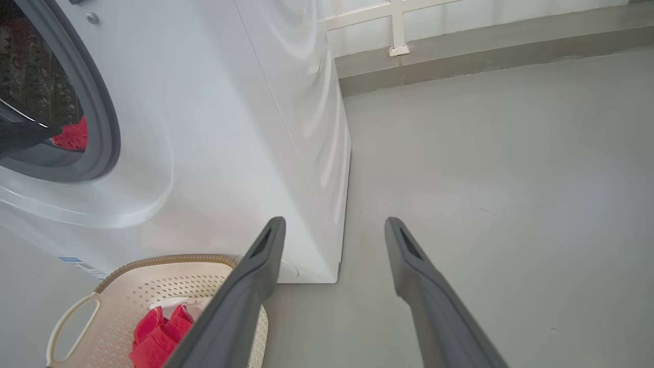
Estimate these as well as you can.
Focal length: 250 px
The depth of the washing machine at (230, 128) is 0.208 m.
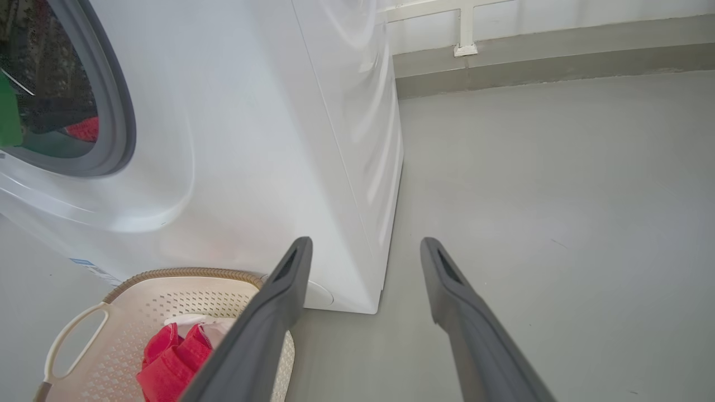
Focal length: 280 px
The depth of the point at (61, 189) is 0.331 m.
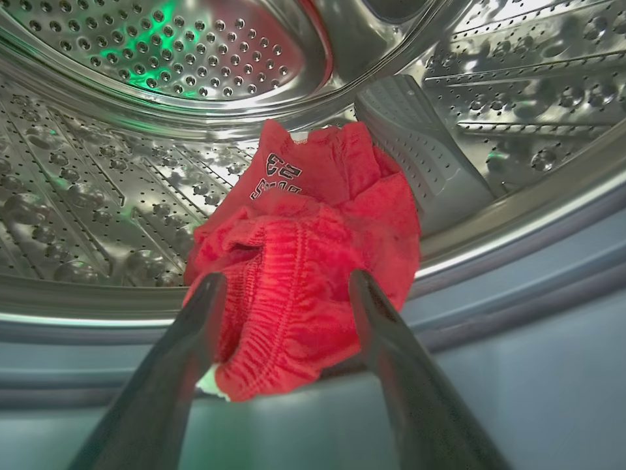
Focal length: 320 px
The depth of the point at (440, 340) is 0.126 m.
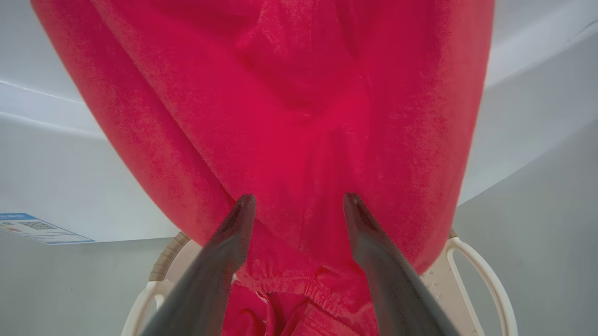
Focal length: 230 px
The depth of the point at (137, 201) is 0.222 m.
